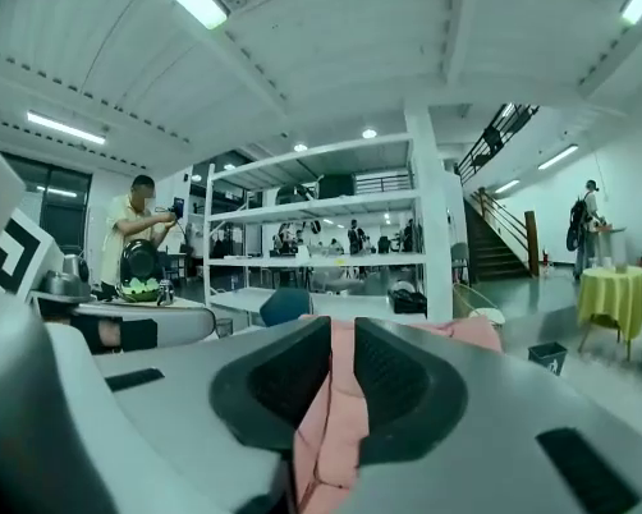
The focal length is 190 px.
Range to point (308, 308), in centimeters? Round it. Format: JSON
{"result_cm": 125}
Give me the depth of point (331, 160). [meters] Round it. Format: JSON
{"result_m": 1.41}
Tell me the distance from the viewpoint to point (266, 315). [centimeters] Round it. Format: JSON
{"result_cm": 137}
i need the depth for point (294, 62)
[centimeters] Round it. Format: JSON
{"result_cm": 126}
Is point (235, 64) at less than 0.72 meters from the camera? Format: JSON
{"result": false}
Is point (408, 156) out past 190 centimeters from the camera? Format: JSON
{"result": false}
